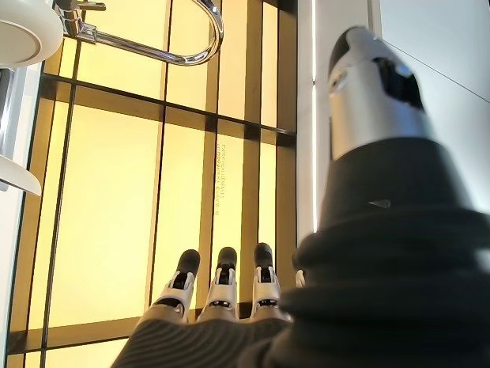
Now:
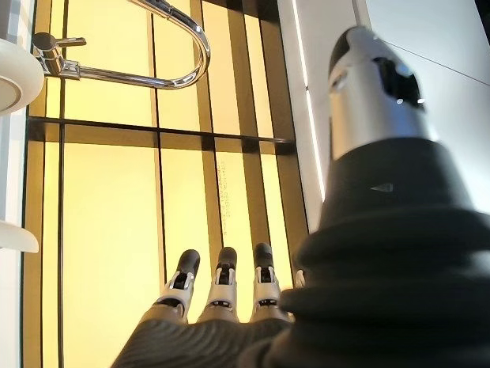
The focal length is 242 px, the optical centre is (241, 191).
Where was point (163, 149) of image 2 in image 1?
[167, 124]
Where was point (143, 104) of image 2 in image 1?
[153, 76]
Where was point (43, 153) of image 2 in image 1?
[52, 111]
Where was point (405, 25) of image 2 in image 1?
[415, 33]
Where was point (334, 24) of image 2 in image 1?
[348, 22]
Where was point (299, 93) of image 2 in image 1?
[306, 87]
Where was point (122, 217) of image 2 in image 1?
[120, 182]
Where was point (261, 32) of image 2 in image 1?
[278, 21]
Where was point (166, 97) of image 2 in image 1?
[176, 72]
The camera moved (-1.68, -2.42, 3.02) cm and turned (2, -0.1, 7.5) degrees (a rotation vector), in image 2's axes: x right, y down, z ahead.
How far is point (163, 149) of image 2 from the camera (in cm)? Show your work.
In image 1: (167, 124)
Lens distortion: small
Without the rotation = (167, 124) rotated by (-2, 0.1, -7.5) degrees = (161, 143)
Disparity in y = 143 - 149 = -6 px, too small to triangulate
Depth ≈ 68.8 cm
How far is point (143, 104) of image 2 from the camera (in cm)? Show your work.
In image 1: (153, 76)
Lens distortion: small
Without the rotation = (153, 76) rotated by (-2, 0.1, -7.5) degrees = (141, 98)
Disparity in y = 98 - 104 = -6 px, too small to triangulate
Depth ≈ 68.5 cm
